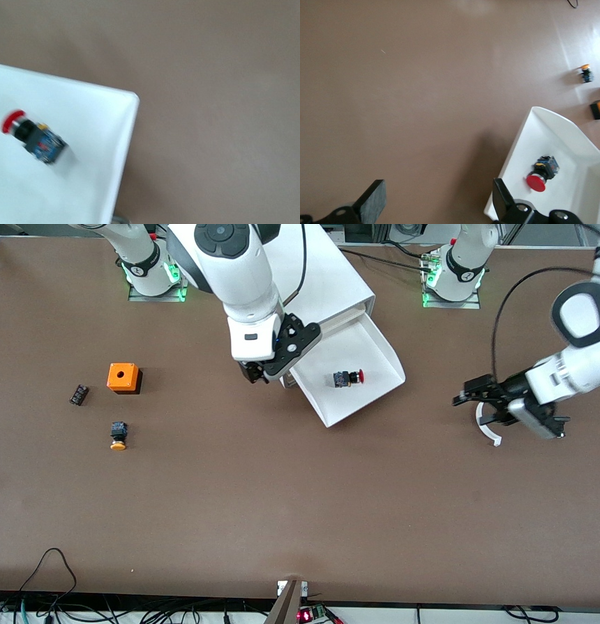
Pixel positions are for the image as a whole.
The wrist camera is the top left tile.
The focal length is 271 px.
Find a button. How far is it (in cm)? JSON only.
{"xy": [33, 138], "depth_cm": 34.3}
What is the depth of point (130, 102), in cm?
35.6
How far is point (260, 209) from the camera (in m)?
0.483
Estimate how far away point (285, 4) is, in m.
0.469
